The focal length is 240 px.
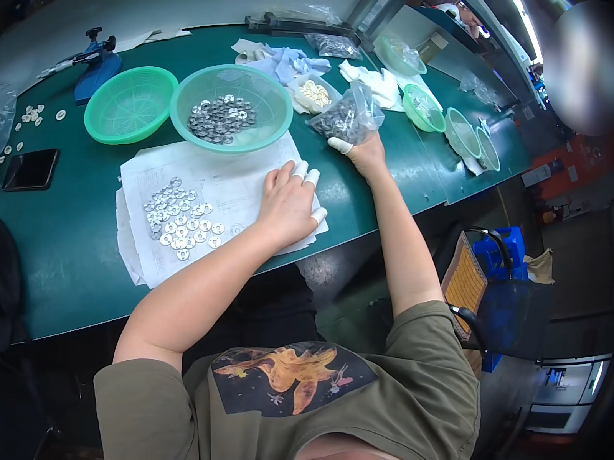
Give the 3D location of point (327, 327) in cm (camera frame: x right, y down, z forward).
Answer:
(11.4, 49.4, 112.9)

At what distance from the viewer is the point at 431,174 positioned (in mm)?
538

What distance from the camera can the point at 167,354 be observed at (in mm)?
204

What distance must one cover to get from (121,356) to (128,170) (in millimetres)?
264

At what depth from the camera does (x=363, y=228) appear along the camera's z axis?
413 mm

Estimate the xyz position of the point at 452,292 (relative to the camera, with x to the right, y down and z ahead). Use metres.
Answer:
(0.681, 0.277, 0.916)

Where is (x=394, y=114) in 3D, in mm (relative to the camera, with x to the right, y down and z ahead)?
(236, -299, 539)

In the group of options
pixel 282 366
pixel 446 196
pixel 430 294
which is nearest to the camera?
pixel 282 366

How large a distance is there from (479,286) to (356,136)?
1167 millimetres

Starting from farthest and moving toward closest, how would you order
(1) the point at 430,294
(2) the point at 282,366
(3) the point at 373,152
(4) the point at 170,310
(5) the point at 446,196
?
(5) the point at 446,196
(3) the point at 373,152
(1) the point at 430,294
(2) the point at 282,366
(4) the point at 170,310

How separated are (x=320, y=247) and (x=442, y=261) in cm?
83.9

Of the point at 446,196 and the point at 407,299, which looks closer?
the point at 407,299

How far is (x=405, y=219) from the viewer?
37.0 cm

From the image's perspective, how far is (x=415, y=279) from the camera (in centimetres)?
34.0

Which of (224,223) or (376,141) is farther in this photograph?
(376,141)

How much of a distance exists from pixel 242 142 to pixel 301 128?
127 millimetres

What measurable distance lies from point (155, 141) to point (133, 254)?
18.3 cm

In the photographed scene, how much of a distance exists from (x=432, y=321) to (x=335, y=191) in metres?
0.27

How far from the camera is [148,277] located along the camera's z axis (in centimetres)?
26.3

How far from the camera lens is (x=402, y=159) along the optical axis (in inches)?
19.83

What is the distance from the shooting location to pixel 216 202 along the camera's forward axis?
32.5cm

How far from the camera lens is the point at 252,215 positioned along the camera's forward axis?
34.2 cm
